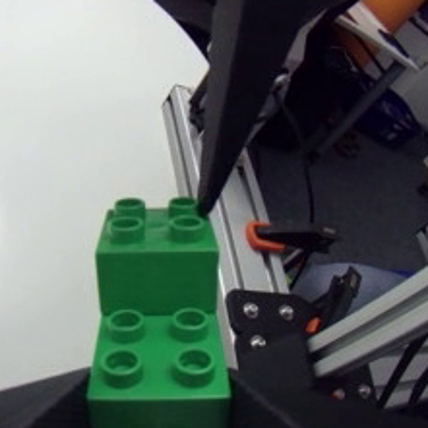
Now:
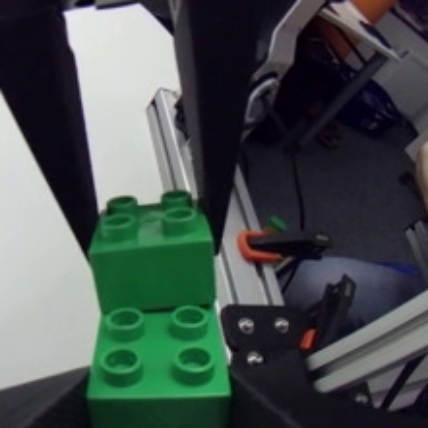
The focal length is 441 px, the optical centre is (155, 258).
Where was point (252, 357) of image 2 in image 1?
[255, 340]
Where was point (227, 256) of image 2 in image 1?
[234, 244]
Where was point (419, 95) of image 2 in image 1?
out of view
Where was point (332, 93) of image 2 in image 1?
[350, 102]
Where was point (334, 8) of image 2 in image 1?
[352, 16]
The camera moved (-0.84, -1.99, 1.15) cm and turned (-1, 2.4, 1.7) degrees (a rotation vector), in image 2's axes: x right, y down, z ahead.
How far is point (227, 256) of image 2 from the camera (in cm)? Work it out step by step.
Match in image 1: (234, 244)
Lens distortion: small
Without the rotation = (234, 244) rotated by (1, -2.4, -1.7) degrees = (215, 234)
Disparity in y = 234 - 256 = -22 px
Pixels from centre = 234 - 258 = -24 px
Depth = (focal length * move down - pixels from centre * move ahead) / disparity = (441 * (-1.99) - (-24) * 1.15) / (-22) = (-877.59 - (-27.6)) / (-22) = -849.99 / (-22) = 38.6 cm
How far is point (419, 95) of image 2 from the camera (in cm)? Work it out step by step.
Match in image 1: out of view, so can't triangulate
Depth by eye: about 281.5 cm
